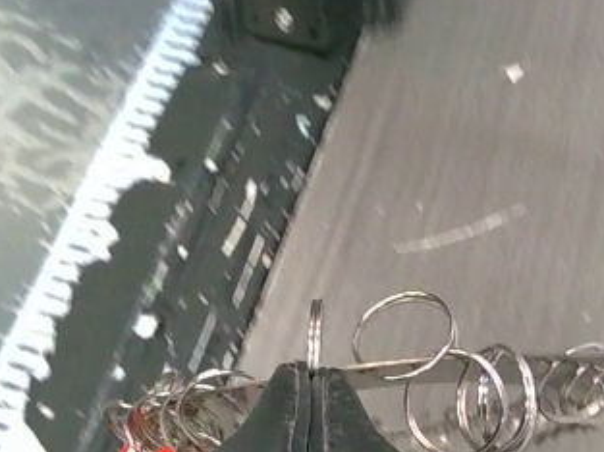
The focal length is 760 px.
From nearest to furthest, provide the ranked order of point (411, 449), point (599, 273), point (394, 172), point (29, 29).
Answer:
point (411, 449) < point (599, 273) < point (394, 172) < point (29, 29)

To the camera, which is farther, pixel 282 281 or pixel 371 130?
pixel 371 130

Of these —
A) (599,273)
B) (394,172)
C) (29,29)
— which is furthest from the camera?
(29,29)

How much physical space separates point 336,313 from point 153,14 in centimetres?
24.9

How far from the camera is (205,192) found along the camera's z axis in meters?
0.462

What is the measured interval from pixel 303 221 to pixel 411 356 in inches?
4.05

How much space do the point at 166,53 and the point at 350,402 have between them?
42.7cm

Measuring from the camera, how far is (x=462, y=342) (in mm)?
406

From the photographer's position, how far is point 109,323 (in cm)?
42.7

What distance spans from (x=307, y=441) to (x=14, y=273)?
1.253 feet

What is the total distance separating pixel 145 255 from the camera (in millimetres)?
445

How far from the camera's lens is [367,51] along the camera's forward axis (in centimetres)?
50.2

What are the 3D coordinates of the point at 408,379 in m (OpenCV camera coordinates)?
(0.057, 0.082, 0.399)

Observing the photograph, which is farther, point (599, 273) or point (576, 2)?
point (576, 2)

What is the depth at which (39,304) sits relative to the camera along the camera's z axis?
0.436m

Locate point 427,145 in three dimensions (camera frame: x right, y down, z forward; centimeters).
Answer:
(7.7, -4.8, 46.5)

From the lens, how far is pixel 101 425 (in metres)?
0.401

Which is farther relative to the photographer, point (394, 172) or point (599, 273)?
point (394, 172)

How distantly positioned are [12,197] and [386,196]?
0.747 ft

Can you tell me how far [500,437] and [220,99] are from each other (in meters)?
0.267

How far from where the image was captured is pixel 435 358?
1.321ft

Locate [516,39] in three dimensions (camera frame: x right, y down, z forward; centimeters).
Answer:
(13.8, -11.9, 49.6)

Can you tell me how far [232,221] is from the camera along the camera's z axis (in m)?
0.452
